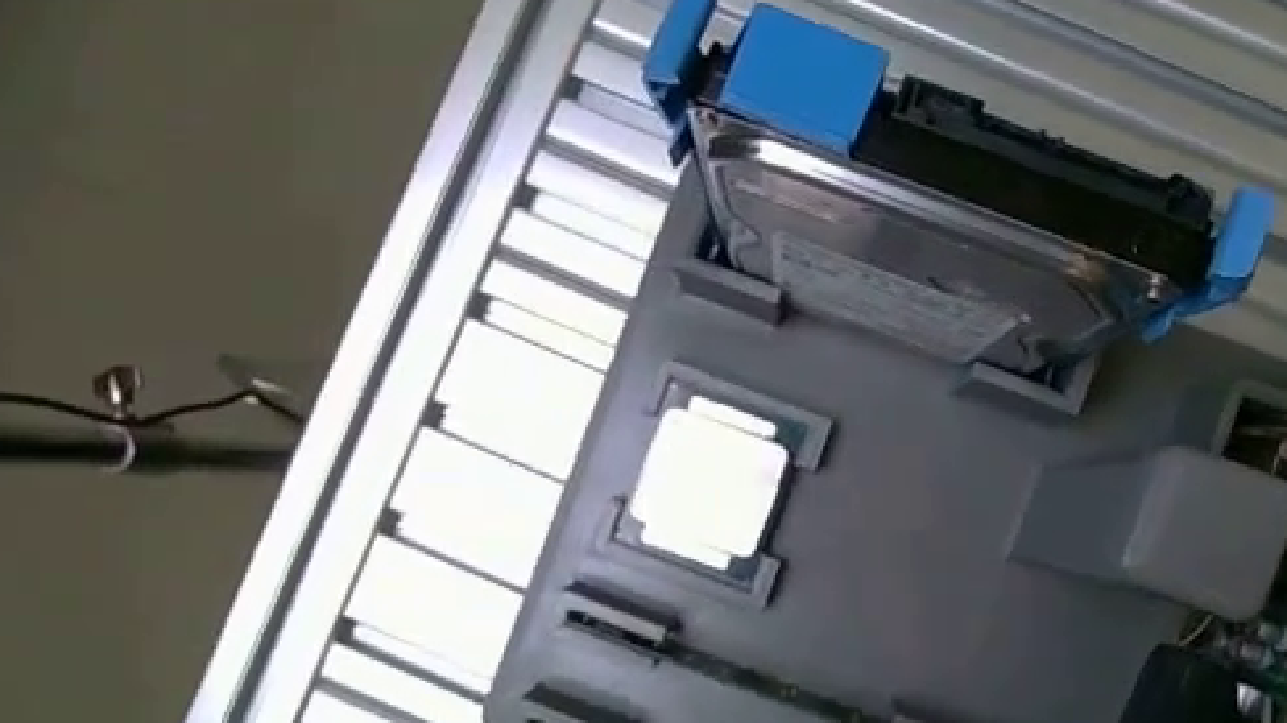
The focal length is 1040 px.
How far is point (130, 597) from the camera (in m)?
1.19
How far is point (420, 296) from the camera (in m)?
0.35
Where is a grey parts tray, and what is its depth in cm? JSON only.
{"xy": [895, 608], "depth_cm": 33.5}
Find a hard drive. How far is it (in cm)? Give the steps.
Pixel: (911, 217)
Edges: (663, 112), (1196, 313)
Apparent span = √((1196 - 663)² + (313 - 112)²) = 570 px
Physical span ≈ 11.3 cm
Depth = focal length × physical span / apparent span = 1040 × 11.3 / 570 = 20.6 cm
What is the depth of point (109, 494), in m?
1.19
